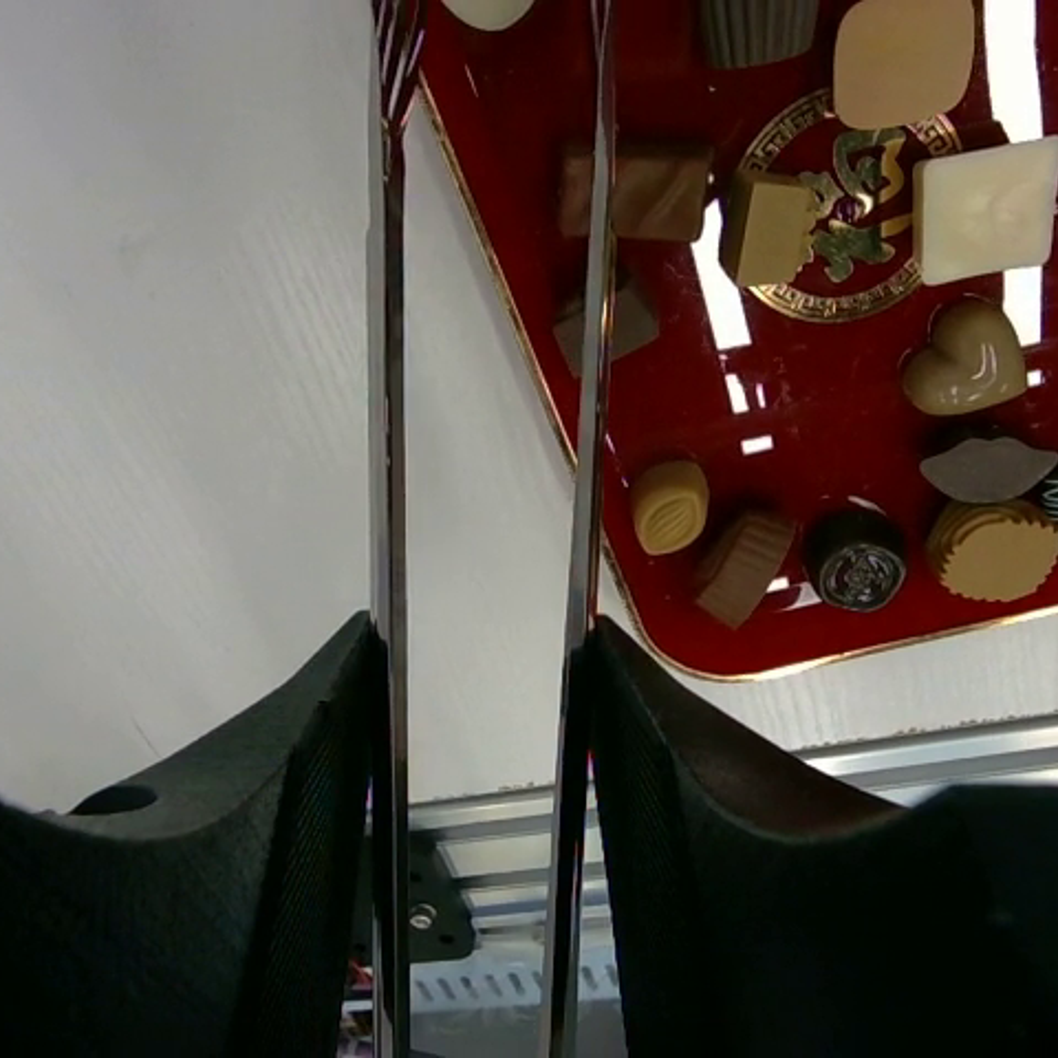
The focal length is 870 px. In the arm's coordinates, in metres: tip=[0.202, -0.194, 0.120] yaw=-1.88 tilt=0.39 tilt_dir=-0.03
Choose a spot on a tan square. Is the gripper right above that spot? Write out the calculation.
Tan square: pixel (902, 67)
Where the gripper would land: (527, 413)
Offset right in the image ≈ 0.079 m
Offset up in the image ≈ 0.087 m
Image right, in the arm's axes = (cos(yaw), sin(yaw)) = (cos(-1.88), sin(-1.88)) = (-0.304, -0.953)
Image up, in the arm's axes = (-sin(yaw), cos(yaw)) = (0.953, -0.304)
Move = offset right × image right + offset up × image up = 0.079 × (-0.304, -0.953) + 0.087 × (0.953, -0.304) = (0.059, -0.102) m
Target = tip + move = (0.202, -0.194) + (0.059, -0.102) = (0.261, -0.296) m
Distance to move = √(0.059² + (-0.102)²) = 0.118 m
Lined up (within 0.02 m)? 0.118 ≥ 0.02, so no
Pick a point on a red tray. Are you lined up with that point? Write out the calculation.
Red tray: pixel (794, 417)
Where the gripper would land: (527, 413)
Offset right in the image ≈ 0.074 m
Offset up in the image ≈ 0.003 m
Image right, in the arm's axes = (cos(yaw), sin(yaw)) = (cos(-1.88), sin(-1.88)) = (-0.304, -0.953)
Image up, in the arm's axes = (-sin(yaw), cos(yaw)) = (0.953, -0.304)
Move = offset right × image right + offset up × image up = 0.074 × (-0.304, -0.953) + 0.003 × (0.953, -0.304) = (-0.020, -0.071) m
Target = tip + move = (0.202, -0.194) + (-0.020, -0.071) = (0.182, -0.265) m
Distance to move = √((-0.020)² + (-0.071)²) = 0.074 m
Lined up (within 0.02 m)? 0.074 ≥ 0.02, so no
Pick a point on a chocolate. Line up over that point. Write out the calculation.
Chocolate: pixel (854, 552)
Where the gripper would land: (527, 413)
Offset right in the image ≈ 0.093 m
Offset up in the image ≈ -0.031 m
Image right, in the arm's axes = (cos(yaw), sin(yaw)) = (cos(-1.88), sin(-1.88)) = (-0.304, -0.953)
Image up, in the arm's axes = (-sin(yaw), cos(yaw)) = (0.953, -0.304)
Move = offset right × image right + offset up × image up = 0.093 × (-0.304, -0.953) + (-0.031) × (0.953, -0.304) = (-0.058, -0.079) m
Target = tip + move = (0.202, -0.194) + (-0.058, -0.079) = (0.144, -0.273) m
Distance to move = √((-0.058)² + (-0.079)²) = 0.098 m
Lined up already (within 0.02 m)? 0.098 ≥ 0.02, so no
